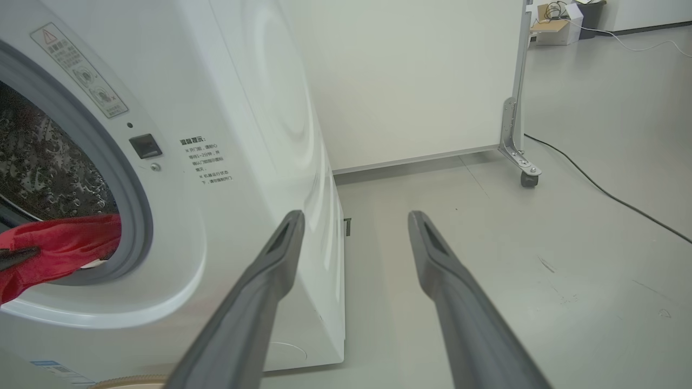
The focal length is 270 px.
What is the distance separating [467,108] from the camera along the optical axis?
2.627 feet

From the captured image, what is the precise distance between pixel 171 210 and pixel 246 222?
0.276ft

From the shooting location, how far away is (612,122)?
98.3 centimetres

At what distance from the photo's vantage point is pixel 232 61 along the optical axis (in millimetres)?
223

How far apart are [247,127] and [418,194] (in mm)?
697

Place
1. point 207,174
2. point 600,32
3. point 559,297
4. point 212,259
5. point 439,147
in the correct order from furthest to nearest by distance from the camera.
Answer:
point 600,32, point 439,147, point 559,297, point 212,259, point 207,174

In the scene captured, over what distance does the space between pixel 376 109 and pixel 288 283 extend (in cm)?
77.7

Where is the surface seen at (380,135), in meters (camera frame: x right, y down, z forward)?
(0.111, -0.186, 0.853)

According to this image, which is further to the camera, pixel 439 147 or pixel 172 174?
pixel 439 147

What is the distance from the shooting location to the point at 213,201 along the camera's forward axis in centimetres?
25.0

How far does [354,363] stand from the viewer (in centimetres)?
47.8

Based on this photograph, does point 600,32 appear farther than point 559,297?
Yes

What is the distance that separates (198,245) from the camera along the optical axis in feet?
0.97

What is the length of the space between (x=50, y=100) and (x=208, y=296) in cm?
25.0

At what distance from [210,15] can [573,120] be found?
1339 mm

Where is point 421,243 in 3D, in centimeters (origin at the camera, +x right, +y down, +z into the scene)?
(2.6, 1.7, 9.0)

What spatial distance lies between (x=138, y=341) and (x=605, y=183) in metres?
1.14

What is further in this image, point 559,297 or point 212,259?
point 559,297

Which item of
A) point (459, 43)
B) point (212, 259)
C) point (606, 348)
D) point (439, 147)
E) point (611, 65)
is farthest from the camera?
point (611, 65)

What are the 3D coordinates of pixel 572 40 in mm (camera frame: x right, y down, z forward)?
(1801, -1220, 2025)

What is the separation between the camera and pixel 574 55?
1.74 metres

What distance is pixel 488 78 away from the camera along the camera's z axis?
29.27 inches

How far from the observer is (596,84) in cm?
130.0
